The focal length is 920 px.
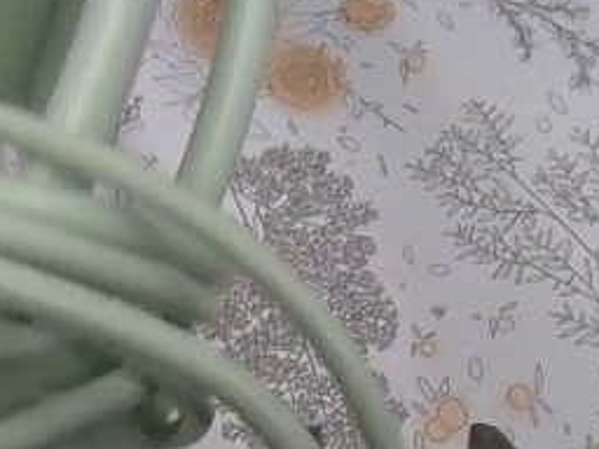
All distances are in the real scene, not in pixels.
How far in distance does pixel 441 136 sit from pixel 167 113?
10.3cm

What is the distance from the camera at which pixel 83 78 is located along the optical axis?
88 mm

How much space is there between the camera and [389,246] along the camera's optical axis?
330mm

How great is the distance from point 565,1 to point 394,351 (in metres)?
0.16

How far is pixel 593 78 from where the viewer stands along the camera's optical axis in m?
0.36

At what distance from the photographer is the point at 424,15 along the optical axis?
14.64 inches

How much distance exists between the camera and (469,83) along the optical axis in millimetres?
358

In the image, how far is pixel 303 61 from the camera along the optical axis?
0.36m

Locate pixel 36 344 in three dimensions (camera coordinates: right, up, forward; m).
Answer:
(-0.023, -0.011, 0.083)

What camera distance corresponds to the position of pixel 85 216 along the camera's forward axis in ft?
0.28

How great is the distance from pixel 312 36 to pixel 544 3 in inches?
3.70

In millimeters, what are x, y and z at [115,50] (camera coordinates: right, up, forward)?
(-16, 16, 89)

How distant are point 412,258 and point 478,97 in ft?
0.24

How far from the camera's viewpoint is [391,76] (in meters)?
0.36

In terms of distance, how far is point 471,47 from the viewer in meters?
0.36

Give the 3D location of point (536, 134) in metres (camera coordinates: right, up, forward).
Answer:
(0.090, 0.034, 0.346)
